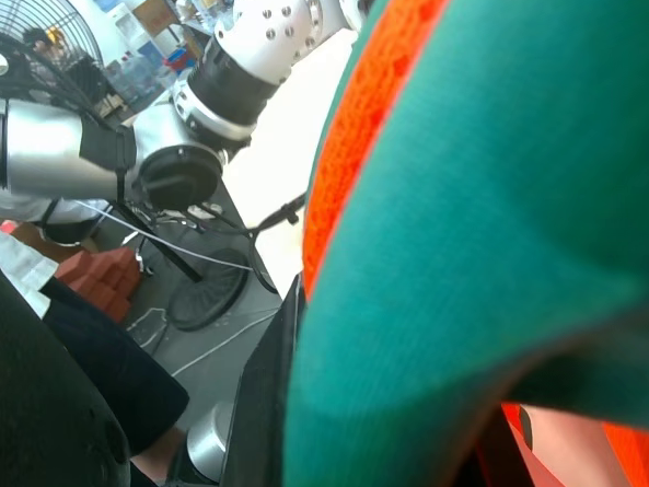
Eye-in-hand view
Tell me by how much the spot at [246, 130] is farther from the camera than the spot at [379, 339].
26.0 centimeters.
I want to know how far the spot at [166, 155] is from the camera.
30.1 centimeters.
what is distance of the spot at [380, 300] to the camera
5.2 centimeters.
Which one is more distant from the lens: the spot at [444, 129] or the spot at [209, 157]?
The spot at [209, 157].
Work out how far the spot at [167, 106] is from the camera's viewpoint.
30.6 centimeters.
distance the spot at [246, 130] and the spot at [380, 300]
28.2 centimeters.
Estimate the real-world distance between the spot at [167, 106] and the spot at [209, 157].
4.6 centimeters.
